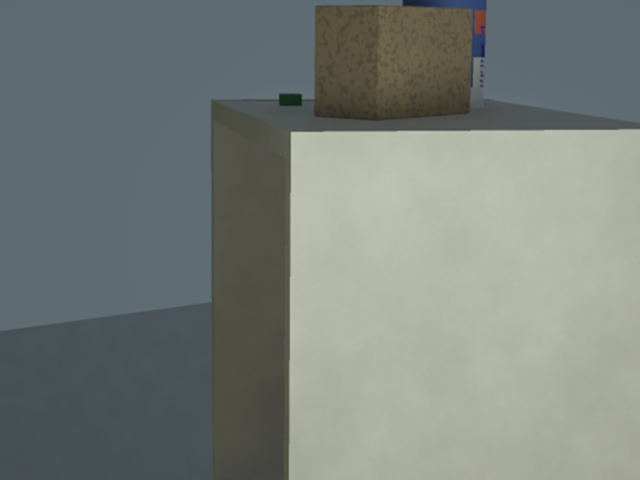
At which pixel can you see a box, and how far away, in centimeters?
[392,61], 79.7 centimeters

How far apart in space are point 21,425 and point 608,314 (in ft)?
12.38

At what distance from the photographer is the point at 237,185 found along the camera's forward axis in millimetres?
1015

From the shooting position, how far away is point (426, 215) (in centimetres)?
71.3

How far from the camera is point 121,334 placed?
558.8 centimetres

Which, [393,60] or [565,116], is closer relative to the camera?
[393,60]

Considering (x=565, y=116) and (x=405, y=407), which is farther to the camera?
(x=565, y=116)

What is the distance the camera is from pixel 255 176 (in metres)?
1.02

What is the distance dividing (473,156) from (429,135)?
0.03m

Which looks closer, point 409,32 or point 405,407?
point 405,407

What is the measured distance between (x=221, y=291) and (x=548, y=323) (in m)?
0.36

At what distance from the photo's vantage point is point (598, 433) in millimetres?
757

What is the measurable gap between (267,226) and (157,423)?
3398 mm

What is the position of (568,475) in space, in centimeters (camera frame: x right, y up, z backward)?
(14.7, -13.9, -75.7)

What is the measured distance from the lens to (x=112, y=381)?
4838mm

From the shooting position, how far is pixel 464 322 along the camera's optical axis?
0.73m

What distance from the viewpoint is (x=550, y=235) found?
28.77 inches

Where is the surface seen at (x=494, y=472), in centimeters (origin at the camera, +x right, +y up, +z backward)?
(10.2, -13.5, -74.7)
